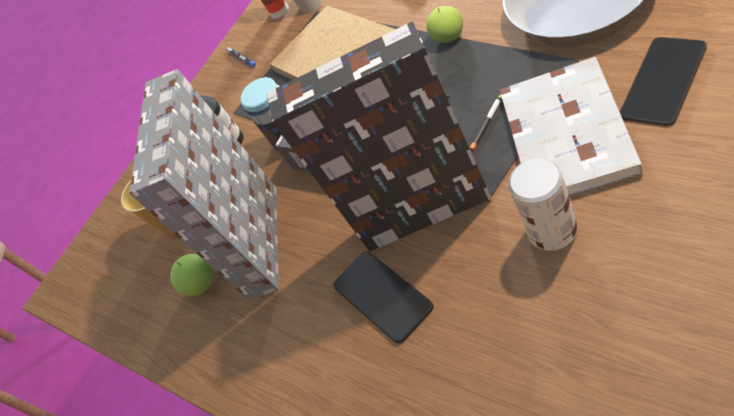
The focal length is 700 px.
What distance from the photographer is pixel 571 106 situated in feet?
3.331

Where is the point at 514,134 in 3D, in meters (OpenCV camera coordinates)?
(0.217, -0.107, 1.027)

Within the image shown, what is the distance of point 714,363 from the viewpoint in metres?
0.768

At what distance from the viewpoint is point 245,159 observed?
1.106 meters

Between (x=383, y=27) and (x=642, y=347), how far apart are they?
0.749 meters

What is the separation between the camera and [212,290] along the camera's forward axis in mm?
1120

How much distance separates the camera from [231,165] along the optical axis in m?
1.048

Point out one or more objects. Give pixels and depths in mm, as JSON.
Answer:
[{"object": "pen", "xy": [486, 123], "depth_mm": 1080}, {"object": "can", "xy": [544, 204], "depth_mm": 837}, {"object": "box", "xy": [205, 186], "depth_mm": 946}]

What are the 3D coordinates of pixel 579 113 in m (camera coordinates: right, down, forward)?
(0.304, -0.135, 1.002)

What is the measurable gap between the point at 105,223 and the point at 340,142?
0.665m

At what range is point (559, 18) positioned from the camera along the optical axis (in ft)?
3.786

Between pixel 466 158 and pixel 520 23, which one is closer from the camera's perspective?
pixel 466 158

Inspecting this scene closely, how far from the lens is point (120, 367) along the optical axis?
7.066 ft

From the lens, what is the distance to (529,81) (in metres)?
1.074

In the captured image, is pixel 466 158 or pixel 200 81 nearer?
pixel 466 158

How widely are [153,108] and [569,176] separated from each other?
57.1 centimetres

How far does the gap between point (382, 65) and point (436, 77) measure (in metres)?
0.069

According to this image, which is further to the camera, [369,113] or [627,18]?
[627,18]
